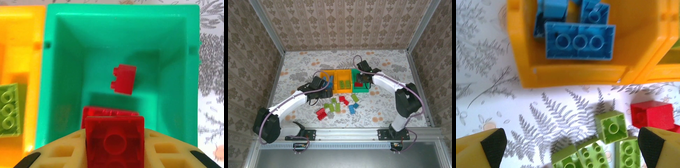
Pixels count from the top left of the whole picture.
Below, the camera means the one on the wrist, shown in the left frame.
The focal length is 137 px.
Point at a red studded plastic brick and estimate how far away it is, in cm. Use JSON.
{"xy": [114, 138], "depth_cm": 6.4}
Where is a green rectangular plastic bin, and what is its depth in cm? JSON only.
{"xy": [70, 52], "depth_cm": 13.8}
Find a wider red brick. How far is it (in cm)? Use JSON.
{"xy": [105, 112], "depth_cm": 15.0}
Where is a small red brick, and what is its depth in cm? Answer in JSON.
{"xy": [123, 78], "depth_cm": 14.5}
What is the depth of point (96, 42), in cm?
16.5
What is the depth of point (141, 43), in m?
0.155
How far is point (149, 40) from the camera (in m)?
0.145
